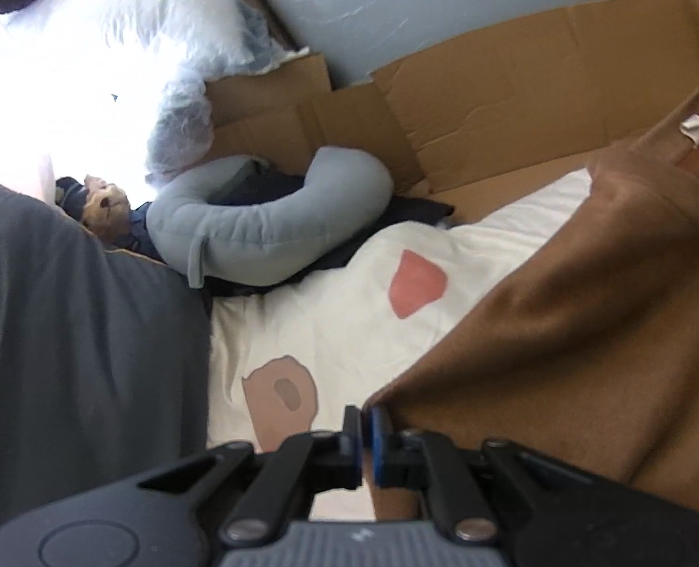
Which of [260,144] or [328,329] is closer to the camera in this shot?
[328,329]

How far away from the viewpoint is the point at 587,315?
5.92 inches

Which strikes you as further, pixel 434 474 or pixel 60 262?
pixel 60 262

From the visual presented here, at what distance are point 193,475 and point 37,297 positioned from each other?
0.318 meters

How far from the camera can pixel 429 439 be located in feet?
0.331

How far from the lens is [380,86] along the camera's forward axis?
53.3cm

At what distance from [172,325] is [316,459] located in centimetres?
31.5

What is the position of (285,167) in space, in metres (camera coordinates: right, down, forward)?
(-0.099, -0.182, 0.588)

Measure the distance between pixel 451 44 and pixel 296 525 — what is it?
0.576 meters

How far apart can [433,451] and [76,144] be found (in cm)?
56.3

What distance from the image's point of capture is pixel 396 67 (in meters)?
0.507

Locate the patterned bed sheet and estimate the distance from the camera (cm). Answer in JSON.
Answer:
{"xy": [345, 321], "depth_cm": 37.3}

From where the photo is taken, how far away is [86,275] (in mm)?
325

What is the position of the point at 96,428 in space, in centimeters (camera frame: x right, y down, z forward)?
(-22.7, 12.2, 27.8)

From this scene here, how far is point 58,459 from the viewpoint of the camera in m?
0.238

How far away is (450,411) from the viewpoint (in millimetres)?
157

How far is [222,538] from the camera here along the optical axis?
55 millimetres

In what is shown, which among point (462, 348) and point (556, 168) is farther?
point (556, 168)
